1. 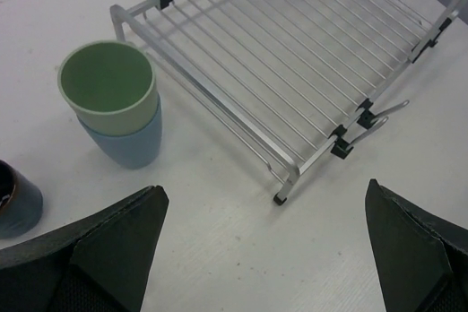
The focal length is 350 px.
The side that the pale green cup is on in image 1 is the left.
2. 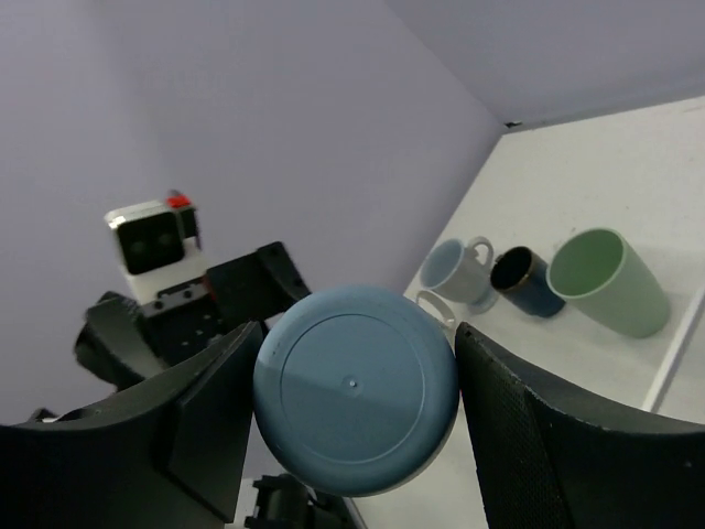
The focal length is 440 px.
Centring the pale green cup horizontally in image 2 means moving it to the left.
